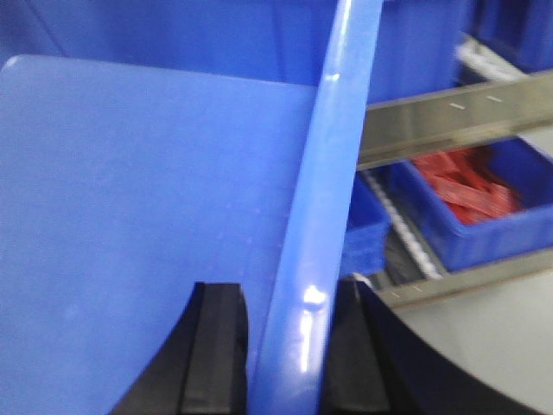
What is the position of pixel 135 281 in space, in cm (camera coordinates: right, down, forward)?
(-8.9, 5.6, 27.0)

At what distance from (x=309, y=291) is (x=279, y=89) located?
251mm

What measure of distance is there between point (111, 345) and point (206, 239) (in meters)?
0.085

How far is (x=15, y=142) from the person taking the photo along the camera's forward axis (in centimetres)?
33.6

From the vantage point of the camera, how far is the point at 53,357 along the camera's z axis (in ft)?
0.839

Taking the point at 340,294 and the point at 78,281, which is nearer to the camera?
the point at 340,294

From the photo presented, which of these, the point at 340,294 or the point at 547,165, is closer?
the point at 340,294

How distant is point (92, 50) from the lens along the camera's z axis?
0.364m

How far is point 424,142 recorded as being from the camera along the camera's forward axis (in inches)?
24.42

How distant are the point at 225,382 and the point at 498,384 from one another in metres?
1.291

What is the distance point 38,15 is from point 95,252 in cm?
23.1

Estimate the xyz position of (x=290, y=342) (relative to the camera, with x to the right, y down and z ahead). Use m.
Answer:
(0.004, 0.037, 0.105)

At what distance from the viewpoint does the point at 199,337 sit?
87 mm

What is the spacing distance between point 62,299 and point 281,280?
202mm

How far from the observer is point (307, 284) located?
0.362 ft

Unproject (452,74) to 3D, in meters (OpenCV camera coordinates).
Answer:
(0.234, -0.156, 0.571)

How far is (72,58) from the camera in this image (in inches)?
14.64

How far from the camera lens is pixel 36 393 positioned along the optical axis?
0.818ft

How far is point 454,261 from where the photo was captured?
3.173 ft

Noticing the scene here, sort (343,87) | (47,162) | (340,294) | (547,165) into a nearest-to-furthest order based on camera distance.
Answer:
1. (340,294)
2. (343,87)
3. (47,162)
4. (547,165)

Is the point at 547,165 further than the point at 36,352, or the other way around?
the point at 547,165

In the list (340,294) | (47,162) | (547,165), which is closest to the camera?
(340,294)

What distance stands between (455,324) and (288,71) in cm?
111.8
